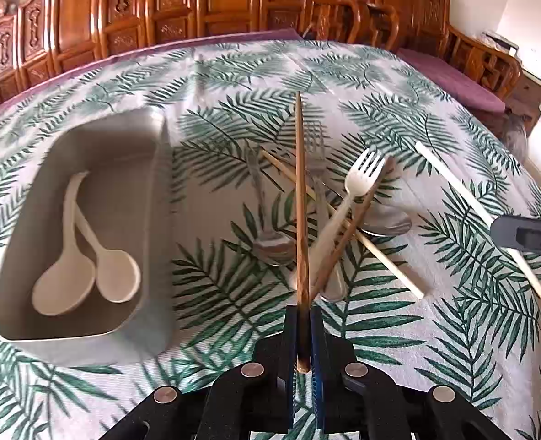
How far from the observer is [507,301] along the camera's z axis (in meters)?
0.17

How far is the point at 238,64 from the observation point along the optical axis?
45.1cm

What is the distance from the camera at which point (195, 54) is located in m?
0.49

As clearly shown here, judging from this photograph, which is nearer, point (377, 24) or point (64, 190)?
point (64, 190)

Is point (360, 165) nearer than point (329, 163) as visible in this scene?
Yes

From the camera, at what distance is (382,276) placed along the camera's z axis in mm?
190

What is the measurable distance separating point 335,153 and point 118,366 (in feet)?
0.88

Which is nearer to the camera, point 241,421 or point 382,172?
point 241,421

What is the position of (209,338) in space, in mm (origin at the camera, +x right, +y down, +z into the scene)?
(-39, 72, 160)

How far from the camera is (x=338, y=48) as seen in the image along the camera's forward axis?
1.843 feet

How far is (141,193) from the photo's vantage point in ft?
0.77

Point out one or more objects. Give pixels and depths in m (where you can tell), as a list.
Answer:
- white plastic fork (350, 194): 0.233 m
- dark wooden chopstick (300, 190)
- pale chopstick (377, 254): 0.198 m
- grey tray (153, 217): 0.159 m

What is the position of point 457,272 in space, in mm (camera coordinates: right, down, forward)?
(154, 41, 193)

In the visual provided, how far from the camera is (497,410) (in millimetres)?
115

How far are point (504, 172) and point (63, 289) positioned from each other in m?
0.51

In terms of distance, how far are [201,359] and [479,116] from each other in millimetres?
1224

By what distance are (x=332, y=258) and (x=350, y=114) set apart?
23.3 cm

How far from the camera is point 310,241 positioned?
0.685 ft
